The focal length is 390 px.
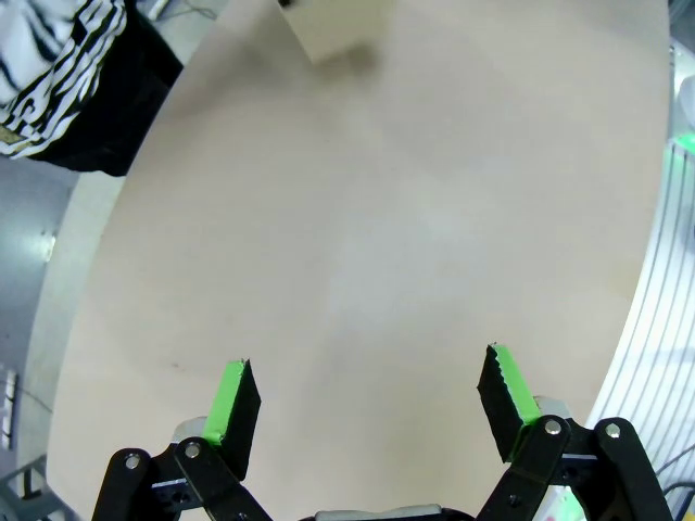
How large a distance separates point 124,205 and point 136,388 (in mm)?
224

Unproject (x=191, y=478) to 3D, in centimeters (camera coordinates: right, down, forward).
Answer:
(-3.8, 5.1, 8.0)

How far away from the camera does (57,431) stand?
0.420 metres

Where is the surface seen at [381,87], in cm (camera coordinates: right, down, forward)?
(3.8, -19.9, 40.7)

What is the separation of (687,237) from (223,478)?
710mm

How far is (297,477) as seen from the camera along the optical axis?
37.1 cm

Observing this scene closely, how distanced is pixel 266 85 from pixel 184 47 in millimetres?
1504

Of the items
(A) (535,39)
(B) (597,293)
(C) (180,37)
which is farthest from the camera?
(C) (180,37)

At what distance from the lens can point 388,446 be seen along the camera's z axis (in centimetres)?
36.4

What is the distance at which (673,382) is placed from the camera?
1.455 ft

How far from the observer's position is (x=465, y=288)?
0.372 m

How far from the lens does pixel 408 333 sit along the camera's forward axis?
14.74 inches

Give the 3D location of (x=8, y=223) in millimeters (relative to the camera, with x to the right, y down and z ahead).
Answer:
(-1880, -239, 1591)

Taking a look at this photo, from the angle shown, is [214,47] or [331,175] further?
[214,47]

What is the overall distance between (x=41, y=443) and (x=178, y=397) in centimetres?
189.1

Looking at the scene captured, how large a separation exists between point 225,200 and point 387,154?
18.2 centimetres

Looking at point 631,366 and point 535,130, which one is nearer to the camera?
point 535,130

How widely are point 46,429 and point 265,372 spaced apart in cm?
190.5

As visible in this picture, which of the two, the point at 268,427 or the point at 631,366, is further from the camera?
the point at 631,366

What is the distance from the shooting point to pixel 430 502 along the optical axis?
1.148ft

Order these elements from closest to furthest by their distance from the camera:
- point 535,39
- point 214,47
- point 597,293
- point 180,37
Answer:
1. point 597,293
2. point 535,39
3. point 214,47
4. point 180,37

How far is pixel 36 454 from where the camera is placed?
1.439 metres

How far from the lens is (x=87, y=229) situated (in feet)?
4.861
